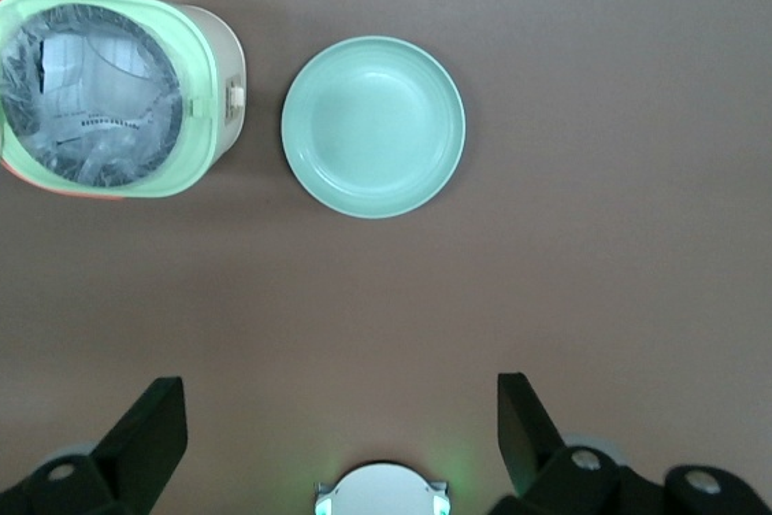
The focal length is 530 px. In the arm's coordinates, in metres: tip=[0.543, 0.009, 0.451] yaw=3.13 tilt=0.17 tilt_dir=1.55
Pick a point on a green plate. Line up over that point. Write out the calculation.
Green plate: at (371, 114)
Spot straight below the gripper: (372, 117)
Error right in the image ≈ -0.001 m
Error up in the image ≈ 0.004 m
Image right, in the arm's axes = (cos(yaw), sin(yaw)) = (cos(3.13), sin(3.13)) = (-1.000, 0.012)
Image up, in the arm's axes = (-sin(yaw), cos(yaw)) = (-0.012, -1.000)
Move = error right · image right + error up · image up = -0.001 · (-1.000, 0.012) + 0.004 · (-0.012, -1.000) = (0.001, -0.004) m
Goal = tip + move = (0.543, 0.009) + (0.001, -0.004) = (0.544, 0.005) m
Length of the move = √(0.001² + (-0.004)²) = 0.004 m
Lined up before moving (within 0.02 m)? 0.004 < 0.02, so yes
